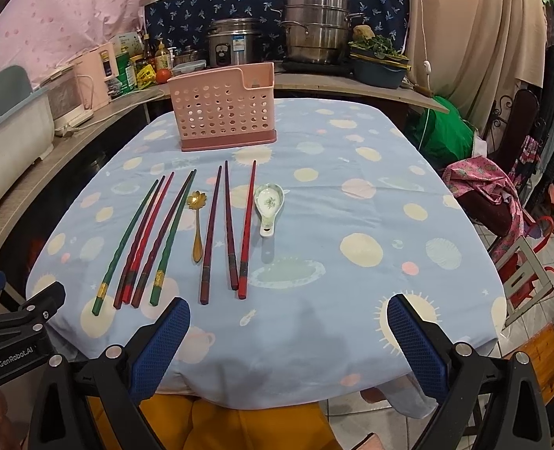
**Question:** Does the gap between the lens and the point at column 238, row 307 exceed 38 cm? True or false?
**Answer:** false

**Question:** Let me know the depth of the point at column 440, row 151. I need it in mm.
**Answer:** 821 mm

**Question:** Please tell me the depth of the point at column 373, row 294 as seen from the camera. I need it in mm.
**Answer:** 208 mm

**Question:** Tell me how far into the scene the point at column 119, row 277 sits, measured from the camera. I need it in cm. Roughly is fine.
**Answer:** 23 cm

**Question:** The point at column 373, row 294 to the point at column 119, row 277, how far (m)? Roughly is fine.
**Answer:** 0.27 m

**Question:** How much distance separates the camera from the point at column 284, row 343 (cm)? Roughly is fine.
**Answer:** 18 cm

